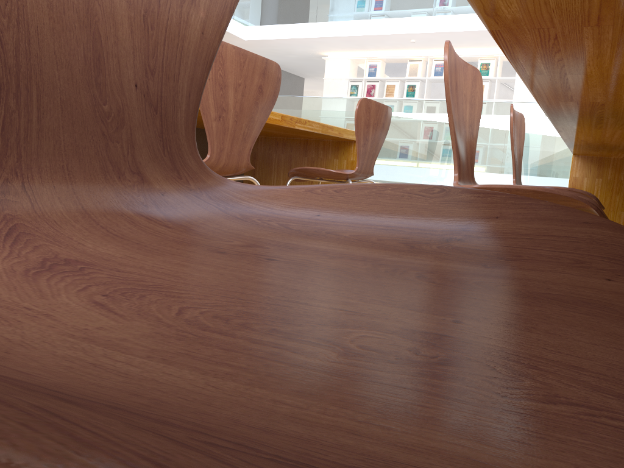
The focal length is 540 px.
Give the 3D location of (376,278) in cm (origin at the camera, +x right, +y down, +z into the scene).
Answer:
(3, 2, 22)

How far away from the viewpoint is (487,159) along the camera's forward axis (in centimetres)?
276

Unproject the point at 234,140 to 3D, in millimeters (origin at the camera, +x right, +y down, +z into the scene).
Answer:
(-207, -251, 1449)

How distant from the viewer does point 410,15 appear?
25.0 feet

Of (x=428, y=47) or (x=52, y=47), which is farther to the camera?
(x=428, y=47)

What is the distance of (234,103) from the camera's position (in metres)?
1.39

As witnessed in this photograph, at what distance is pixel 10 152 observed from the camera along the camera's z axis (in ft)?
0.79

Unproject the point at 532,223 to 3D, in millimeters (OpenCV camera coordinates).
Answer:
(134, -6, 329)

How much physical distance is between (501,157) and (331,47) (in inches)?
264

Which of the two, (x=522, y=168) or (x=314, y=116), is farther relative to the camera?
(x=314, y=116)

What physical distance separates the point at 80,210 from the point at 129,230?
2 centimetres

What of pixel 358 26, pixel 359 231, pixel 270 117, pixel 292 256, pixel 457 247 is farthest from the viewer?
pixel 358 26

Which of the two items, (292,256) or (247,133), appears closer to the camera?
(292,256)

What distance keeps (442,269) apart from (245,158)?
131 centimetres

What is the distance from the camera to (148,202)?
0.30 metres

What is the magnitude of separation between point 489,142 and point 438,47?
6.09 m

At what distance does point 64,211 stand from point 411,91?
9.01m

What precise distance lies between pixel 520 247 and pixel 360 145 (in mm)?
1941

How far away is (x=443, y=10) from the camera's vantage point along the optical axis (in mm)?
7404

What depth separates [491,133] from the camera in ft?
8.98

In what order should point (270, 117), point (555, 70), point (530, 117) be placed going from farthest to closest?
point (530, 117)
point (270, 117)
point (555, 70)

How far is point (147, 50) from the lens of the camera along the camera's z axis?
0.32m

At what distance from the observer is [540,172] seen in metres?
2.66
